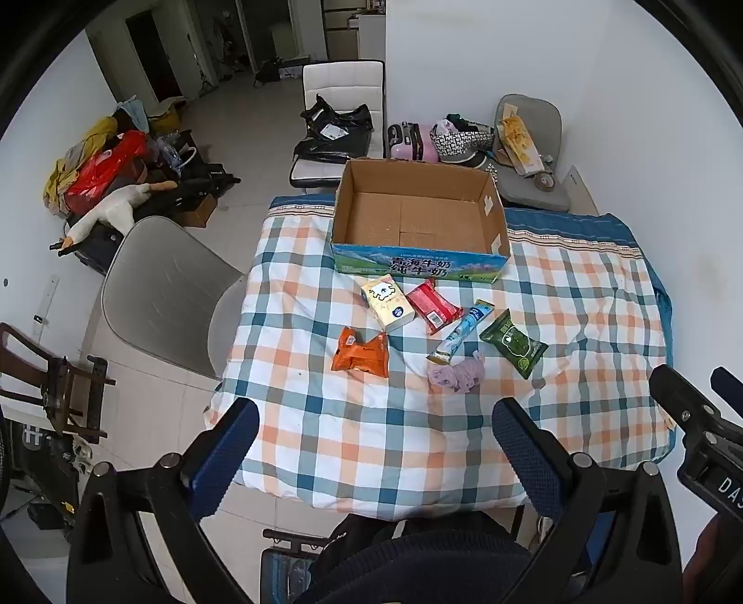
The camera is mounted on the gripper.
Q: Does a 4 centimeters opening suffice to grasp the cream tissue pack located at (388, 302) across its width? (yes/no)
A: No
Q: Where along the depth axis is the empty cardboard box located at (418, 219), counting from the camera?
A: Approx. 61.4 centimeters
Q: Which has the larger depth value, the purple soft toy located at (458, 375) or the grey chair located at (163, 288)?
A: The grey chair
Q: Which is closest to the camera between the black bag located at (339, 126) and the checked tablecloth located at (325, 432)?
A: The checked tablecloth
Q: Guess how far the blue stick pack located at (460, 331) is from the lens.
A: Approx. 49.4 centimeters
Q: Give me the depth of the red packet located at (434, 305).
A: Approx. 51.5 centimeters
